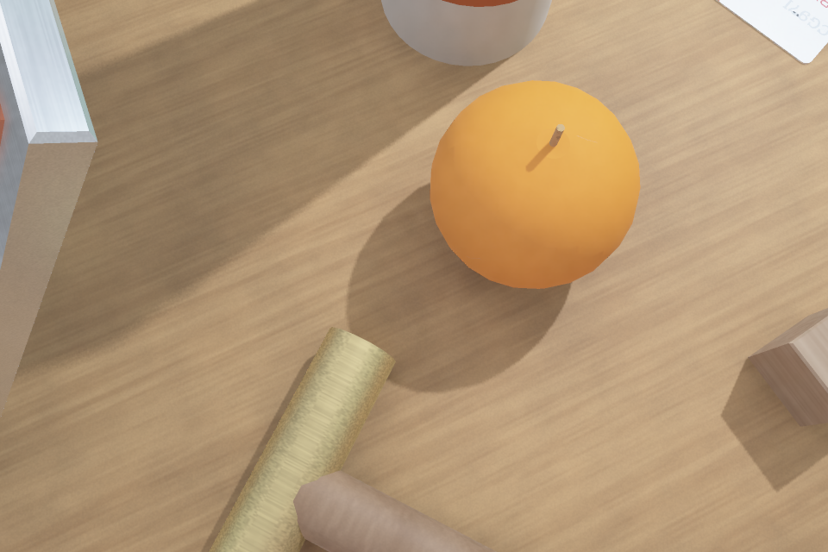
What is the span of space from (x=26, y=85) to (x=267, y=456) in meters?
0.173

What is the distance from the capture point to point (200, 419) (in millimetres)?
263

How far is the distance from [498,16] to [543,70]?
4.1 centimetres

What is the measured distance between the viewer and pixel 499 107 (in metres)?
0.232

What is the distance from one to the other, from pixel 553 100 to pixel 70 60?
0.167 meters

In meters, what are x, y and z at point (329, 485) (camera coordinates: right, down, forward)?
(-0.028, 0.069, 0.235)

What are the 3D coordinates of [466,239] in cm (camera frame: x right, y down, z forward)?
(1.7, -1.2, 23.8)

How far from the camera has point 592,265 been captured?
24.2cm

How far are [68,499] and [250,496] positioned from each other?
0.073 meters

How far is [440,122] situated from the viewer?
0.984 feet

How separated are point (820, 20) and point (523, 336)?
20.2cm

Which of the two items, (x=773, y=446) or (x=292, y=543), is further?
(x=773, y=446)

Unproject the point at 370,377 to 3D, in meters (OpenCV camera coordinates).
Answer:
(-0.015, 0.035, 0.246)

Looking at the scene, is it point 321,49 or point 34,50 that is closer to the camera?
point 34,50

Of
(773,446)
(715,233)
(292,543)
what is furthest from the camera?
(715,233)

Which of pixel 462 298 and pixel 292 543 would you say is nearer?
pixel 292 543

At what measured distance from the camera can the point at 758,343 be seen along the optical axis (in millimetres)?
278

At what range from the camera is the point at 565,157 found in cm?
22.2

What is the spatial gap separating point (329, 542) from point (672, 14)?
0.264 metres

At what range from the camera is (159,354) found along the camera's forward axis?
0.269 m

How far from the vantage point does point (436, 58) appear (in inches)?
12.06

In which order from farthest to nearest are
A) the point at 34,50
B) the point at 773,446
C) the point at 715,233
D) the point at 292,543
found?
the point at 715,233 → the point at 773,446 → the point at 292,543 → the point at 34,50

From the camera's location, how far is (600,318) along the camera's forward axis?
278 millimetres
